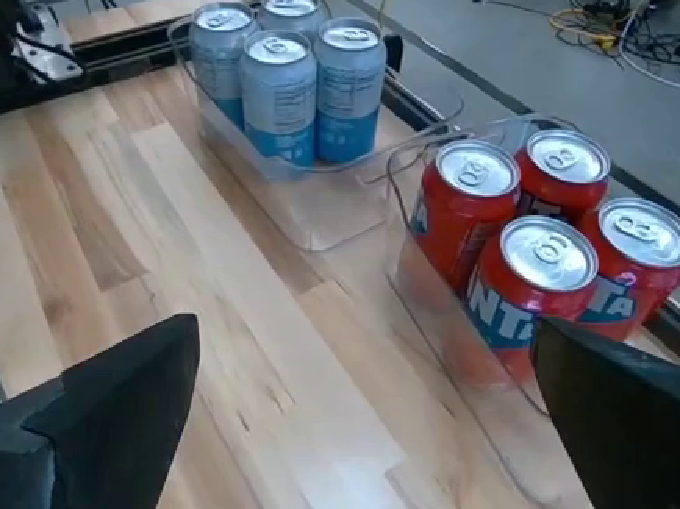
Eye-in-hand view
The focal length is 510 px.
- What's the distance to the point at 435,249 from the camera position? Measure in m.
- About 0.354 meters.
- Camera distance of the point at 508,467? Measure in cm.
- I'd estimate 34.0 centimeters.
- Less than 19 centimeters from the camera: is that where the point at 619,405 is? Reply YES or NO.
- YES
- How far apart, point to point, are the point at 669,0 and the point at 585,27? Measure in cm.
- 63.7 centimeters or so.
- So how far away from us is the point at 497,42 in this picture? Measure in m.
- Depth: 2.510 meters.
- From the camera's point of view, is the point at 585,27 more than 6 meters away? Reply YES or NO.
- NO
